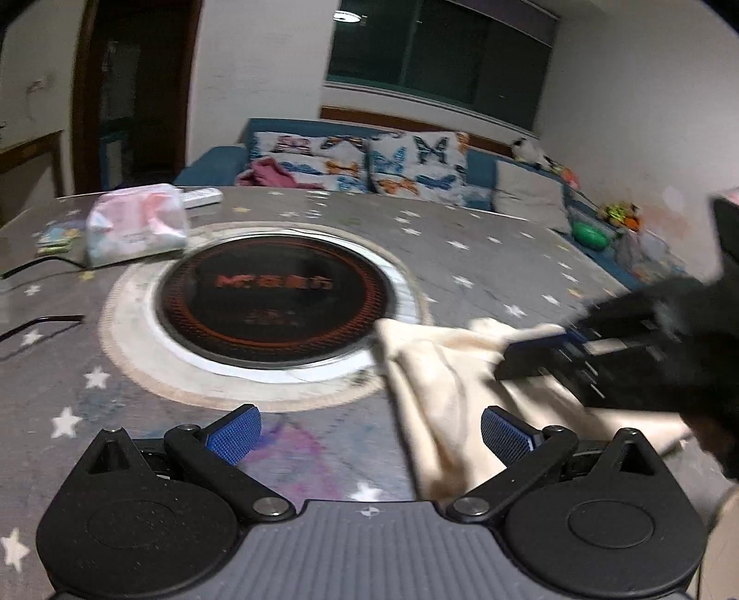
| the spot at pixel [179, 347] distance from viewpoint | 22.9 cm. |
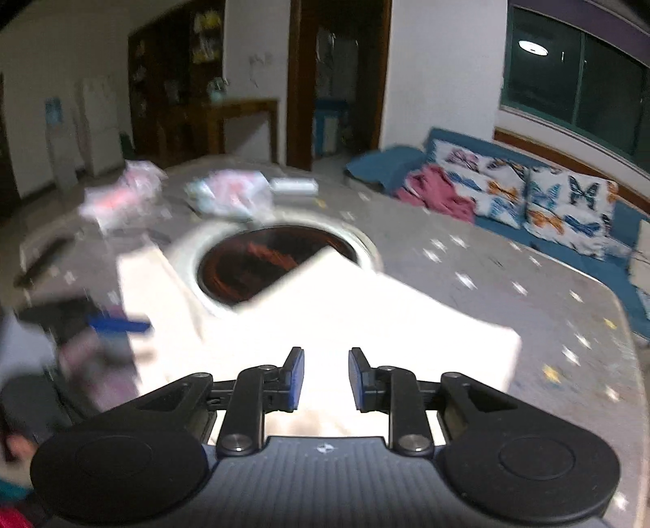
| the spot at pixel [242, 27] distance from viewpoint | 195.1 cm. |
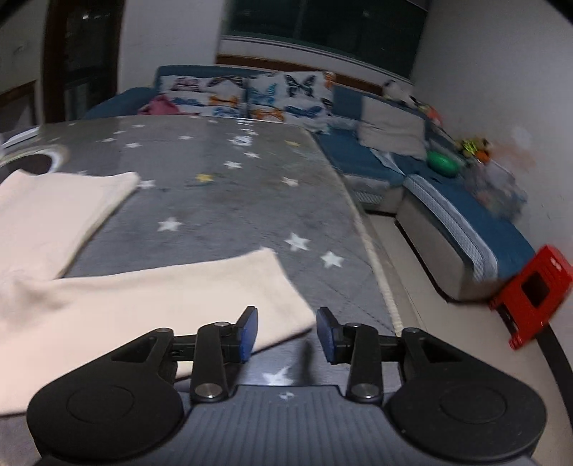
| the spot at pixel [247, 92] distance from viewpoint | 158.9 cm. |
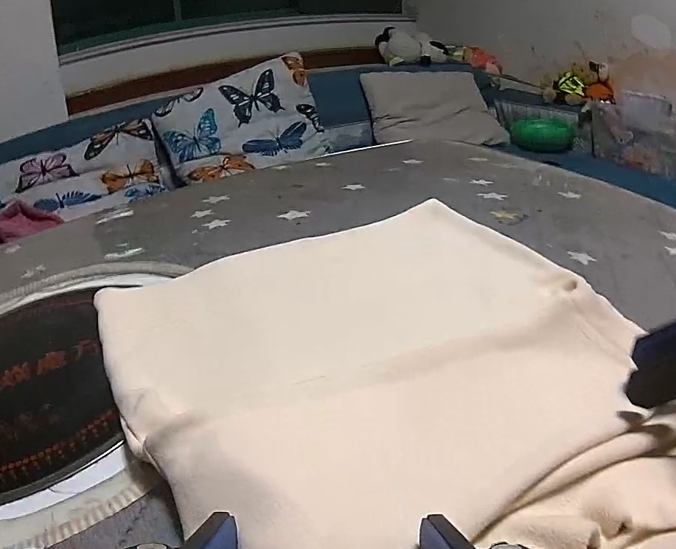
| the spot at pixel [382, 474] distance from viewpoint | 17.0 cm. |
